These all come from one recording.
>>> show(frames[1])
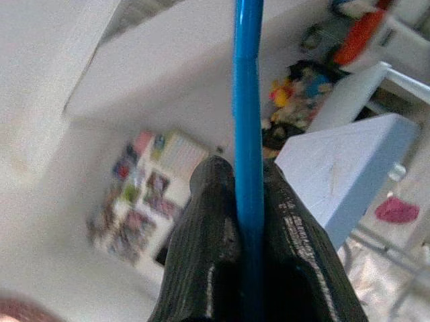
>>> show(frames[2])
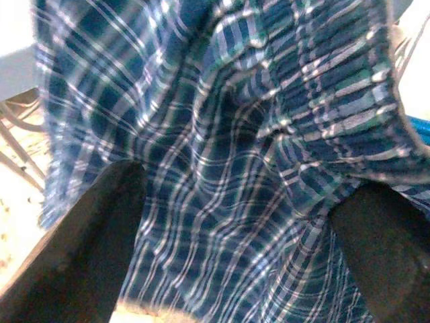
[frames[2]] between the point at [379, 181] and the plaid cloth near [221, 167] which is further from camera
The plaid cloth near [221, 167]

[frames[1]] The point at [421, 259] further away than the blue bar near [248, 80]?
Yep

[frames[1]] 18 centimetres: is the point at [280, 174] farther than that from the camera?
Nope

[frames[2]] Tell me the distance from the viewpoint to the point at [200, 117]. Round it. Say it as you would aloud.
Nine centimetres

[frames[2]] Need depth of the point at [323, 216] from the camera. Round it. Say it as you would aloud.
Nine centimetres

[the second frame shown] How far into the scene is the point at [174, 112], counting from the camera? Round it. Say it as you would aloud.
Nine centimetres

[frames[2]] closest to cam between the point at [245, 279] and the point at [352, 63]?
The point at [352, 63]

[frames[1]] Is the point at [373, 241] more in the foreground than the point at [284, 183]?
Nope

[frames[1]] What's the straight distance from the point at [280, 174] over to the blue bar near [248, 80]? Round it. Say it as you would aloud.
Three centimetres

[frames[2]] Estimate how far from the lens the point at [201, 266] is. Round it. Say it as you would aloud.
Twelve centimetres

